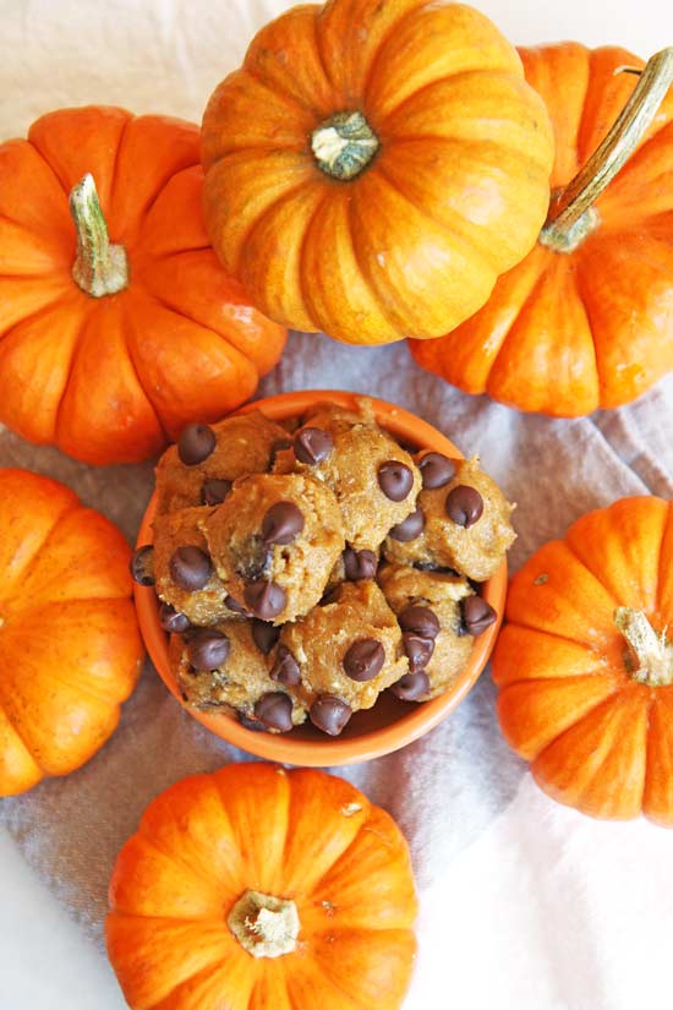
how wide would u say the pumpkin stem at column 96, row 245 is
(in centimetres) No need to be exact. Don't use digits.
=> One centimetre
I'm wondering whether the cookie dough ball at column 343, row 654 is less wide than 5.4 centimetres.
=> Yes
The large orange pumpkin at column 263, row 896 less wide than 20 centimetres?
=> Yes
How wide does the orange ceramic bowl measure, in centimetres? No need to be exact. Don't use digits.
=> Nine centimetres
